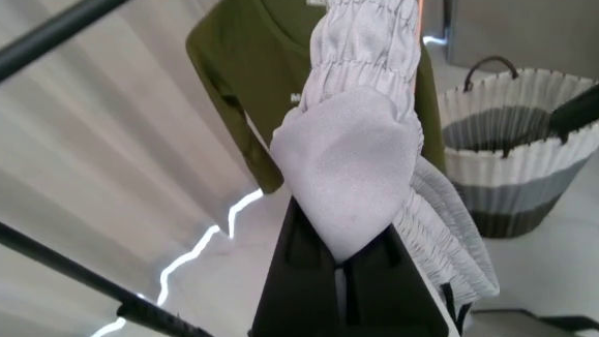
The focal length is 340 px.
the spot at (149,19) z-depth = 41 inches
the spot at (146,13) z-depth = 41 inches
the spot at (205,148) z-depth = 55 inches
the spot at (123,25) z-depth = 40 inches
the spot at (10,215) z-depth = 40 inches
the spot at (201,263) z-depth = 60 inches
